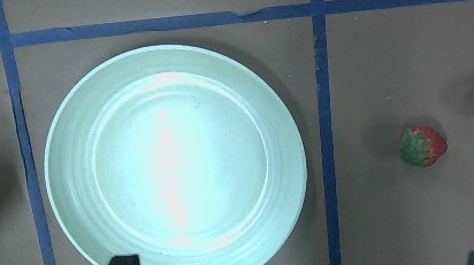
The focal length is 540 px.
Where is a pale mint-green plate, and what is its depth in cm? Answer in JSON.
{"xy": [175, 165], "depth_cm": 42.5}
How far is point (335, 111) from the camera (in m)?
0.42
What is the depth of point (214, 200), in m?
0.43
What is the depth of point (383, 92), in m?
0.42
